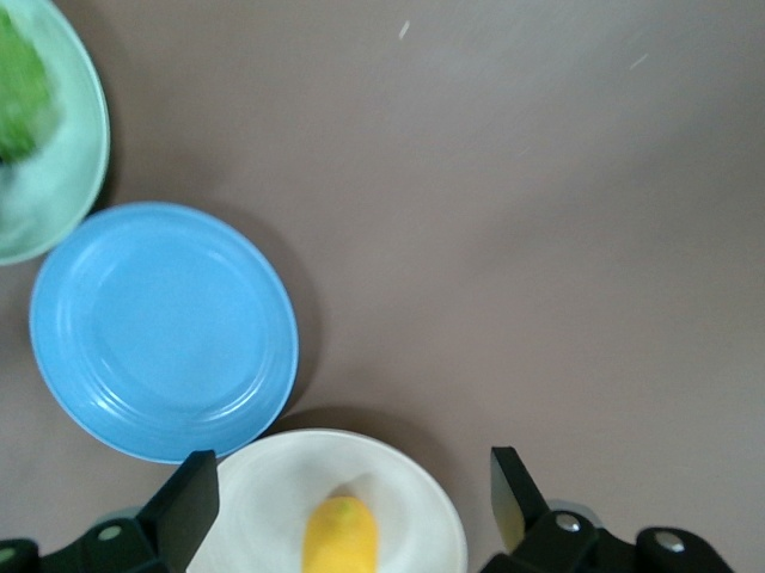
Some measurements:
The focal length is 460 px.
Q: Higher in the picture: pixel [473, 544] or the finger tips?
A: the finger tips
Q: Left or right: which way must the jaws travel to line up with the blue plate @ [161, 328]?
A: left
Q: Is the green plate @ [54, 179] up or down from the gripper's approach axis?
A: up
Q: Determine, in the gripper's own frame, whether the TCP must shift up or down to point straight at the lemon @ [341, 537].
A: down
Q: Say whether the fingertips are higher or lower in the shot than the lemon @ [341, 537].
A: higher
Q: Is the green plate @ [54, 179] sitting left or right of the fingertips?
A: left
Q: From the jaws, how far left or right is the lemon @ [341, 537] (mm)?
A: 19 millimetres to the left
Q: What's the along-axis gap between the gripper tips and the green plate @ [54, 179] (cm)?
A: 17.8 centimetres
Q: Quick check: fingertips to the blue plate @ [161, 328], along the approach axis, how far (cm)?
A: 18.7 centimetres
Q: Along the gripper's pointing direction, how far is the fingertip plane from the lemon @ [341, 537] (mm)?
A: 144 millimetres
